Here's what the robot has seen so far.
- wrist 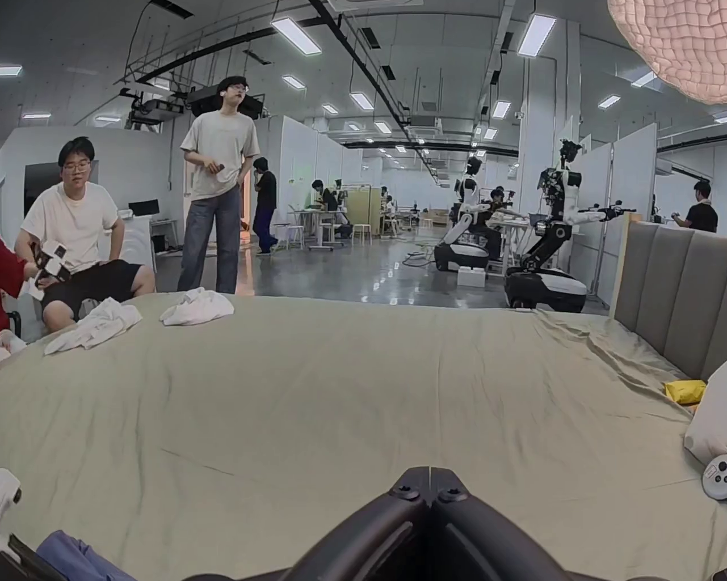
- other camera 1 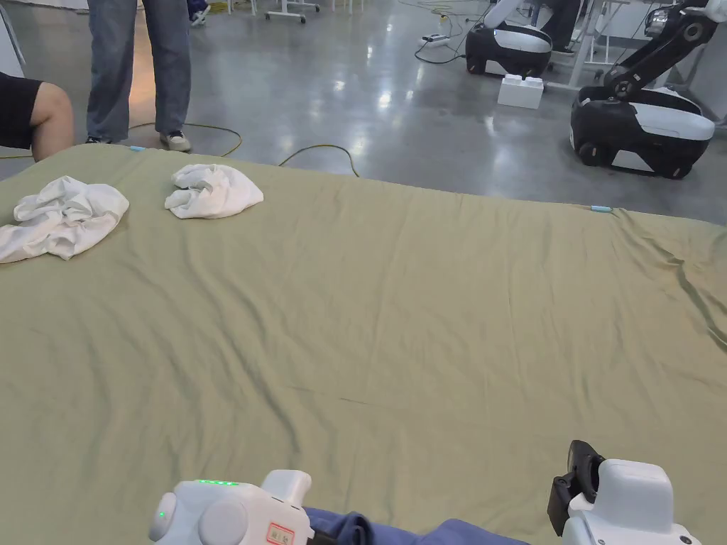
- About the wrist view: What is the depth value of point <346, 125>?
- Point <346, 125> sits about 24.0 feet away.
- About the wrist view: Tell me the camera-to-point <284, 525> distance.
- Around 0.9 feet.
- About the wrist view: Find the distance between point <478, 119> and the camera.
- 20.9 feet from the camera.
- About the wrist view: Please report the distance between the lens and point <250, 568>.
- The camera is 0.7 feet from point <250, 568>.
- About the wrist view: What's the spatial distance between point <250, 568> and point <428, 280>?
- 11.9 feet or so.
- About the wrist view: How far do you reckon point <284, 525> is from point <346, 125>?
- About 27.0 feet.
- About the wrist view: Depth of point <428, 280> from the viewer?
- The depth is 12.2 feet.
